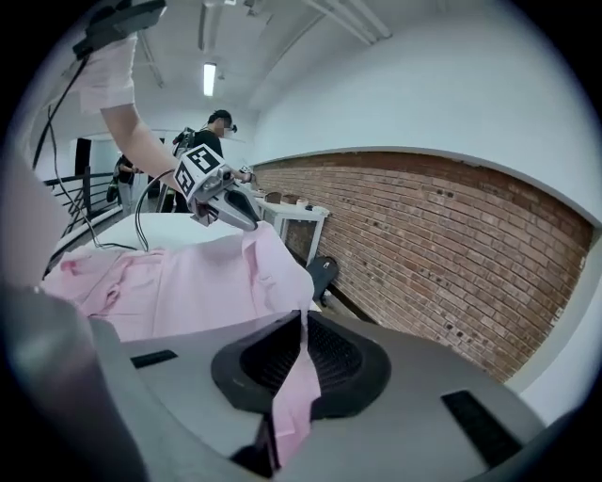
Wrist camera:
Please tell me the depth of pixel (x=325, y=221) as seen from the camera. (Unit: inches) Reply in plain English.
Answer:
Measured from the camera, pixel (x=325, y=221) is 60.0in away.
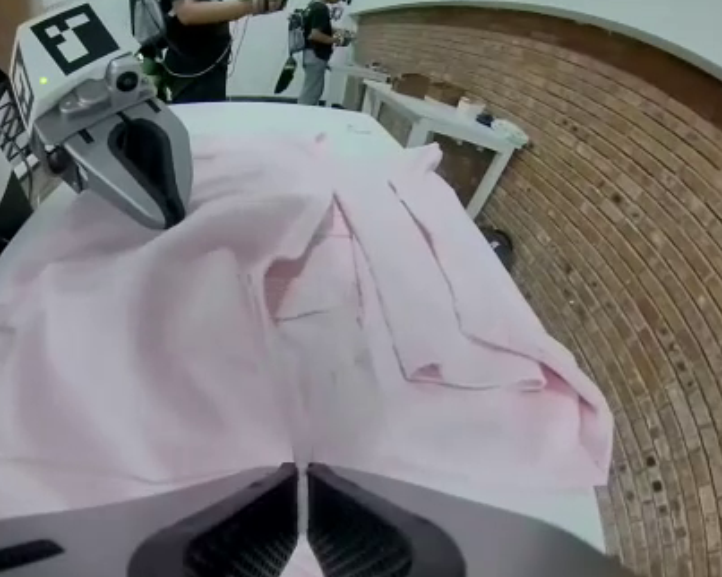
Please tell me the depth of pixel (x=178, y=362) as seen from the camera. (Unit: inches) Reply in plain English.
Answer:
Measured from the camera, pixel (x=178, y=362) is 5.2in away.
